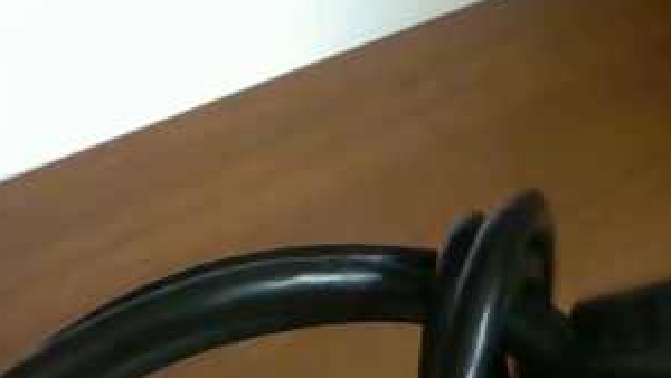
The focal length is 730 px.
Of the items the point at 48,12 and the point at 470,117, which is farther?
the point at 470,117

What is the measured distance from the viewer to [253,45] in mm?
657

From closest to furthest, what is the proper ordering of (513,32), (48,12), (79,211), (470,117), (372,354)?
(372,354) < (48,12) < (79,211) < (470,117) < (513,32)

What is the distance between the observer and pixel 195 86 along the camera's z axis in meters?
0.656

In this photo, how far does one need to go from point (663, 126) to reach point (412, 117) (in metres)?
0.227

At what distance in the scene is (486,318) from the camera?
8.8 cm

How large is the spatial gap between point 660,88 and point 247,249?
409mm

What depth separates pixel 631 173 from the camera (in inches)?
22.94

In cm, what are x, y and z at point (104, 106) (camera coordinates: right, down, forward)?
(-18.3, -6.7, 62.6)

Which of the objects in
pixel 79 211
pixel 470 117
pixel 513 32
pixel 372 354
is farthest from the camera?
pixel 513 32

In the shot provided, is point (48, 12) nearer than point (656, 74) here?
Yes

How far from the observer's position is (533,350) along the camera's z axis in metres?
0.112

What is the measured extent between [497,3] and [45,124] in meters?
0.449

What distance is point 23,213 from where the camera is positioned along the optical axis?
600 mm

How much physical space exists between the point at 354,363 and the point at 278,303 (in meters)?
0.391

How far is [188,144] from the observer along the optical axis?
0.640 m

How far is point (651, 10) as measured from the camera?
29.07 inches

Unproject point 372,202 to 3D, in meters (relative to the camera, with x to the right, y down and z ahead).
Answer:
(0.031, 0.011, 0.583)

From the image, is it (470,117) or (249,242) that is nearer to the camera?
(249,242)

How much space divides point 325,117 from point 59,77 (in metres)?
0.210

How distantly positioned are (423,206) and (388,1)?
0.231 m

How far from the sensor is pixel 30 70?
0.576 m

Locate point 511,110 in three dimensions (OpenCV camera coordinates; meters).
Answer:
(0.160, -0.071, 0.644)
